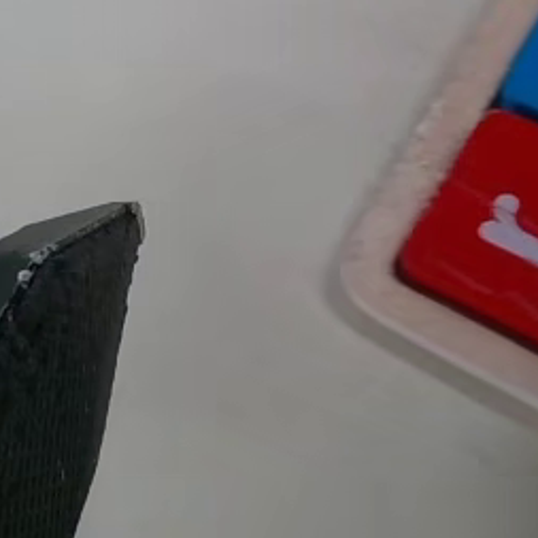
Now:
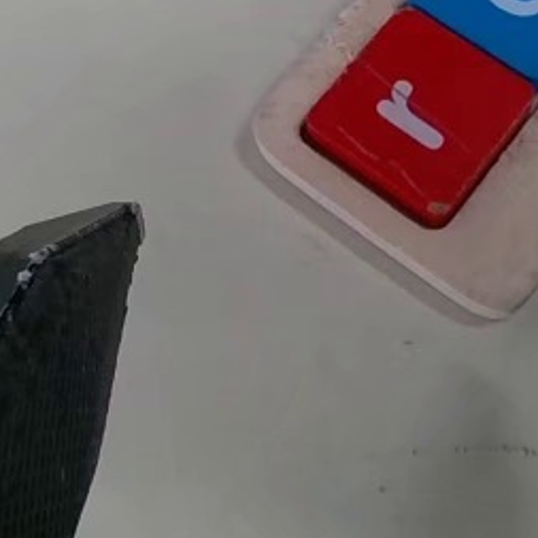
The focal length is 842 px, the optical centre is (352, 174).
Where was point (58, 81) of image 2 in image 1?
hidden
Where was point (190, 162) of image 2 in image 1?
[277, 324]
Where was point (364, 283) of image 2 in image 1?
[500, 441]
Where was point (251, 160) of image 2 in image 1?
[345, 311]
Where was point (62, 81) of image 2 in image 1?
hidden
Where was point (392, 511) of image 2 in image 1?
out of view
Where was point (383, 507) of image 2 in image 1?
out of view
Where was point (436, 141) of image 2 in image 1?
out of view
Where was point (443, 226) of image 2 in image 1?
out of view
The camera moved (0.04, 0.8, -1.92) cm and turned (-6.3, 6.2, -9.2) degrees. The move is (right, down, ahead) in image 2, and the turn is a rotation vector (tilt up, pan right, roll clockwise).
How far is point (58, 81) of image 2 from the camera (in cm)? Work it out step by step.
In image 1: hidden, so can't triangulate
Estimated depth ≈ 16.0 cm
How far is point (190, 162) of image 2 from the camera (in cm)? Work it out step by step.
In image 1: (277, 324)
Lens distortion: small
Without the rotation = (277, 324) rotated by (6.3, -6.2, 9.2) degrees = (170, 211)
Disparity in y = 211 - 162 = 49 px
Pixels from centre = 211 - 174 = 37 px
Depth = (focal length * move down - pixels from centre * move ahead) / disparity = (842 * 0.8 - 37 * (-1.92)) / 49 = (673.6 - (-71.04)) / 49 = 744.64 / 49 = 15.2 cm
